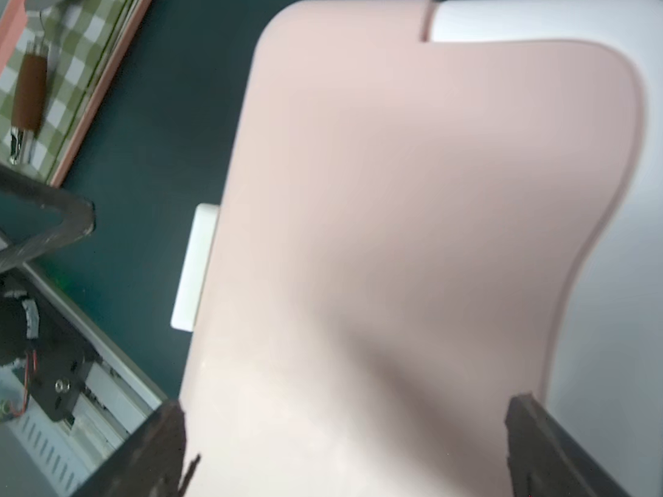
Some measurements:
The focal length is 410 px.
whats the distance gripper tips -> the pink lid at x=406, y=213
=> ~6.5 cm
